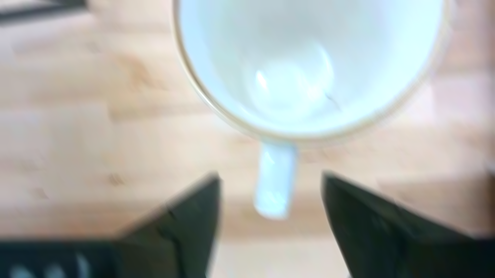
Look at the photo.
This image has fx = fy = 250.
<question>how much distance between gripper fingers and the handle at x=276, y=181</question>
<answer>6 millimeters.</answer>
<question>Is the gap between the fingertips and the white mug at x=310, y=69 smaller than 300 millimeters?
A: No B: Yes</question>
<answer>B</answer>
